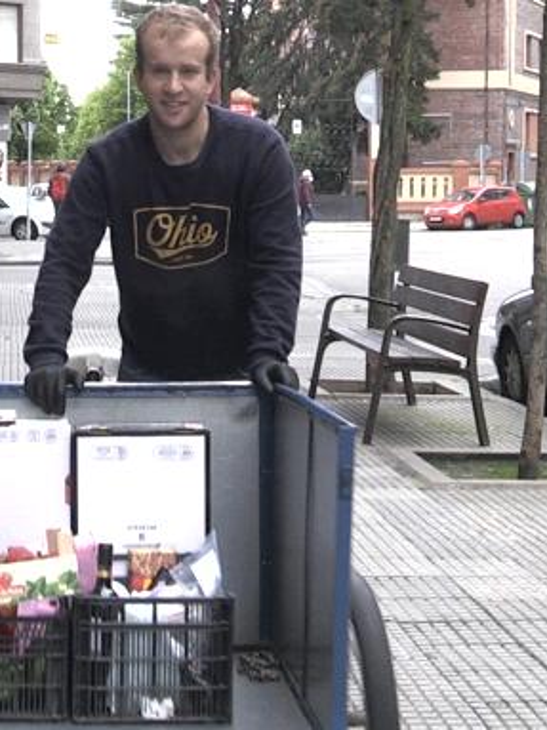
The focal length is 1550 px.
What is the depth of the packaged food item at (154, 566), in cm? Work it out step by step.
Opposite edges: (129, 560), (178, 560)
Actual size ≈ 11.0 cm
Size in pixels = 178 − 129 = 49 px
Distance from the camera = focal length × actual size / size in pixels = 1550 × 11.0 / 49 = 348.0 cm
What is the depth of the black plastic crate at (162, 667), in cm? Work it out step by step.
Opposite edges: (70, 663), (232, 663)
Actual size ≈ 34.3 cm
Size in pixels = 232 − 70 = 162 px
Distance from the camera = focal length × actual size / size in pixels = 1550 × 34.3 / 162 = 328.2 cm
